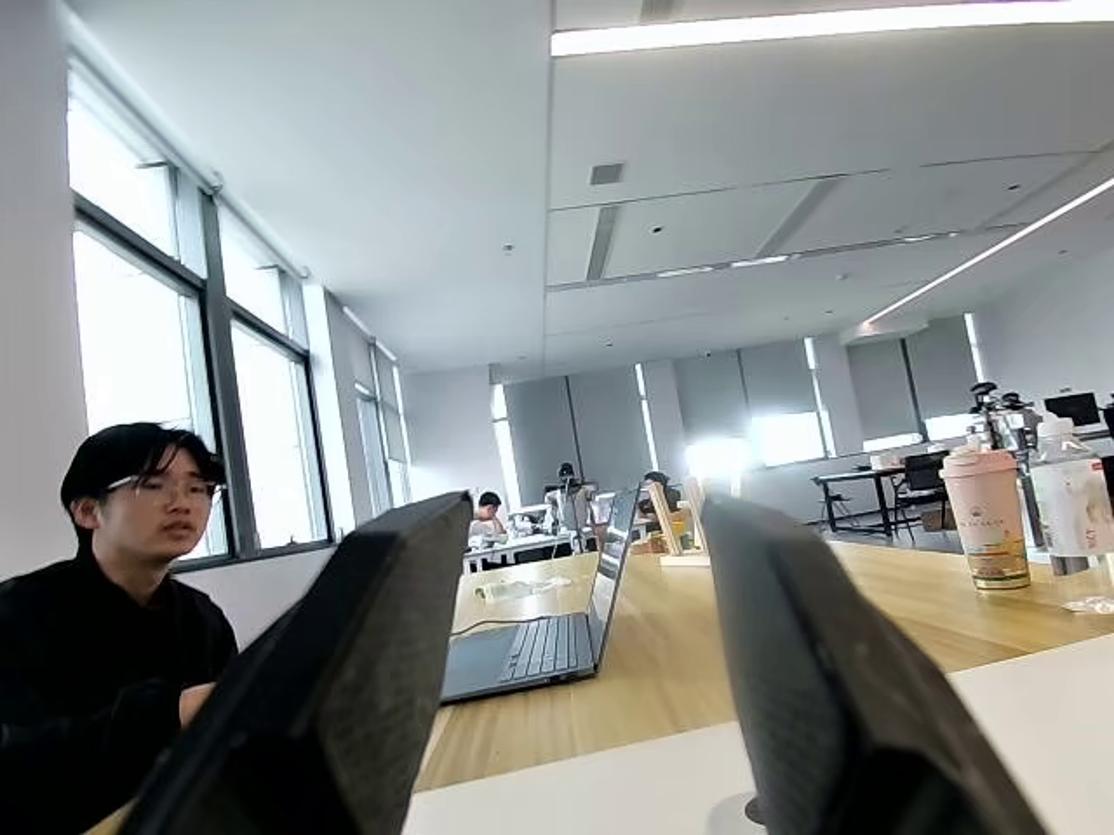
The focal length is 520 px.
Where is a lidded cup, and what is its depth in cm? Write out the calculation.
Position in the image: (991, 517)
Endpoints: (976, 448), (995, 589)
Span in the image = sqrt((995 - 976)^2 + (589 - 448)^2) = 142 px
Real span: about 16.1 cm
Distance from the camera = focal length * real span / span in the image = 520 * 16.1 / 142 = 59.0 cm
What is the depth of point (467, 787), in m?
0.36
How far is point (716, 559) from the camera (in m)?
0.09
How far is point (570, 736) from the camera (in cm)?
42.3
